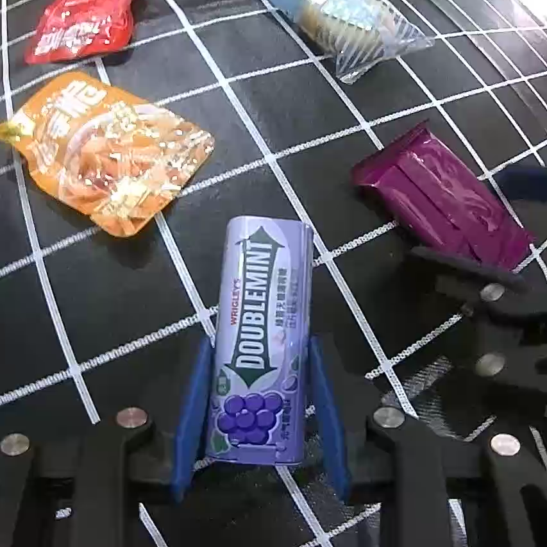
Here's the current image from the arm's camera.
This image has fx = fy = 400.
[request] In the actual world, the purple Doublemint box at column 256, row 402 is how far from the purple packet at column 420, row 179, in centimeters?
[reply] 10.3
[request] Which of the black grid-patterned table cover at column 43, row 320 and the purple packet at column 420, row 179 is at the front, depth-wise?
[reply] black grid-patterned table cover
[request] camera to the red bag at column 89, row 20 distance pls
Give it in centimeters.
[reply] 16.4
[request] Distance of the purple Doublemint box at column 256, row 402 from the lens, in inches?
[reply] 4.0
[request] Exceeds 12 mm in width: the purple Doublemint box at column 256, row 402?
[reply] yep
